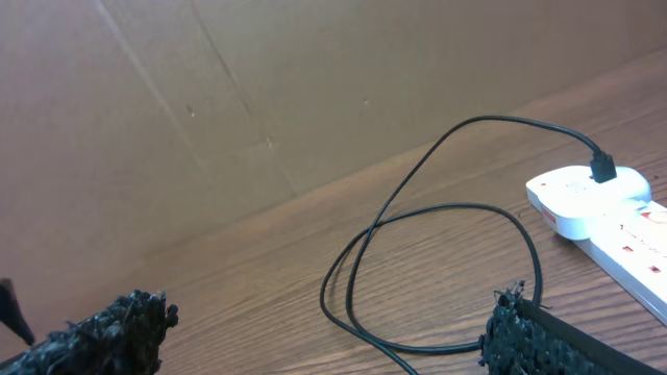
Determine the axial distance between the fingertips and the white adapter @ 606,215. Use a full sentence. The approach depth from the fingertips to the white adapter @ 606,215 is about 15.6 centimeters.
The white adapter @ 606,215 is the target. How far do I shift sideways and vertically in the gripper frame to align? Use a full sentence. The sideways and vertical offset from the gripper's axis to the white adapter @ 606,215 is 21.2 centimeters right and 5.6 centimeters down.
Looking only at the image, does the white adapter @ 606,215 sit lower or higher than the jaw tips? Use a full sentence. The white adapter @ 606,215 is higher in the image.
